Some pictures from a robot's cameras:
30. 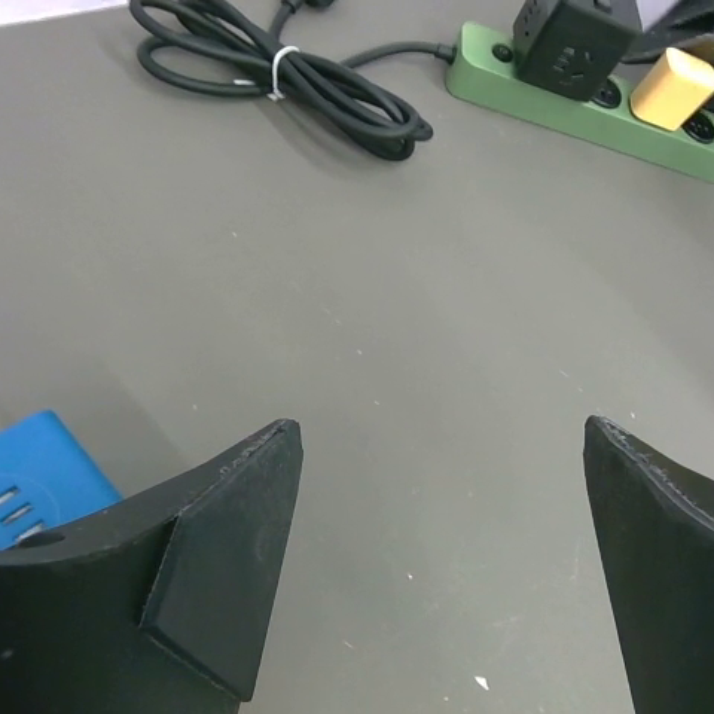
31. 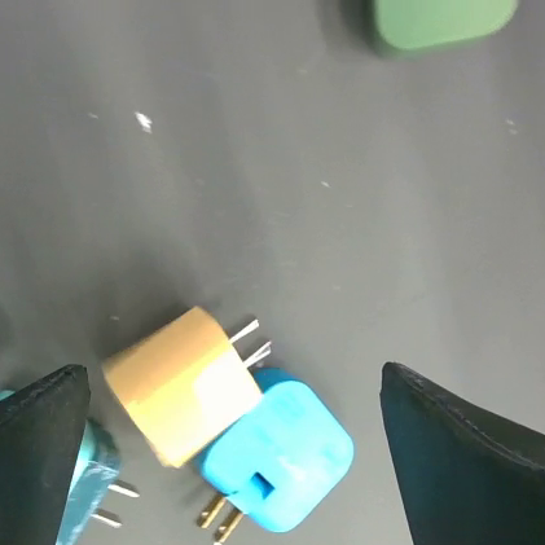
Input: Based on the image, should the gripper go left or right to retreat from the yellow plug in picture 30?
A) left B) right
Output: A
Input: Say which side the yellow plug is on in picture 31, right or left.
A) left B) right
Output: A
